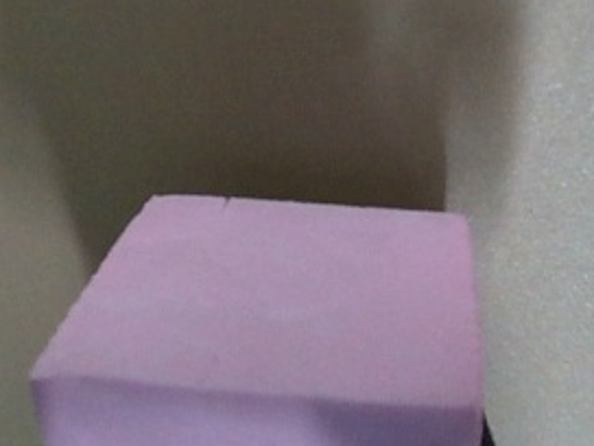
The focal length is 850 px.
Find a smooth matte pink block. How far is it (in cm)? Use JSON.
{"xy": [256, 383], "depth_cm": 11.5}
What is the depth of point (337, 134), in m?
0.17
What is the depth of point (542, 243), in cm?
17.9
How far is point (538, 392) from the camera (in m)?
0.19
